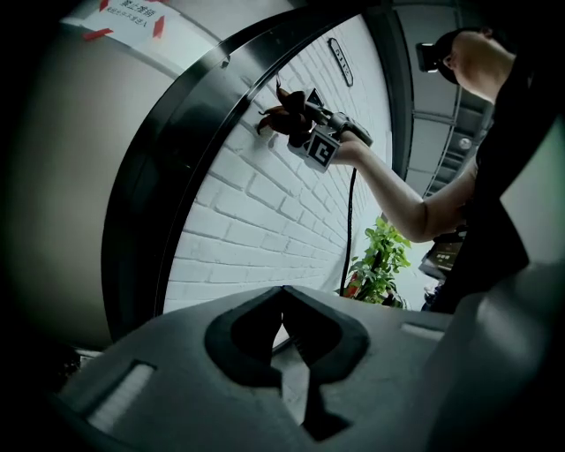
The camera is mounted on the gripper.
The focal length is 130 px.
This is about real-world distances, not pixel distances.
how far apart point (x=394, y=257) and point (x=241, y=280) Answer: approx. 139 cm
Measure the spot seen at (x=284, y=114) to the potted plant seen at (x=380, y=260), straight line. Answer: approx. 149 cm
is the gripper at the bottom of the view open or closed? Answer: its fingertips look closed, or very nearly so.
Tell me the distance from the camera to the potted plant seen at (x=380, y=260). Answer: approx. 116 cm
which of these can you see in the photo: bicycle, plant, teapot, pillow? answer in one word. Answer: plant
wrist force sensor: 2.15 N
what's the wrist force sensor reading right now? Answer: the wrist force sensor reads 2.15 N.
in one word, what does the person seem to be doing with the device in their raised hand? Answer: holding
